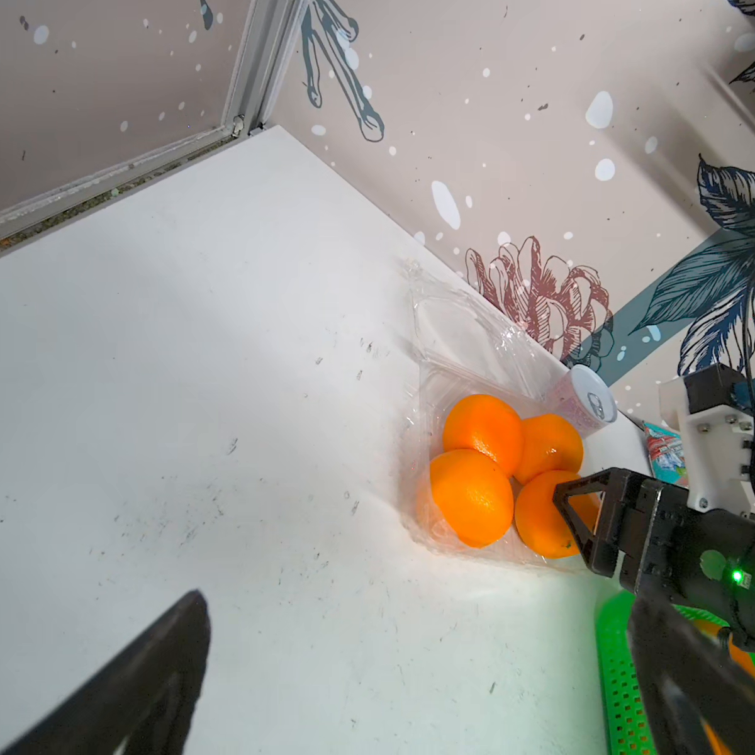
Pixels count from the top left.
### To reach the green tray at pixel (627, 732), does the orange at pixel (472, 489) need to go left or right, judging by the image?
Right.

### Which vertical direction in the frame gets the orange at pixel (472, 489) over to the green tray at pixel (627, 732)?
Down.

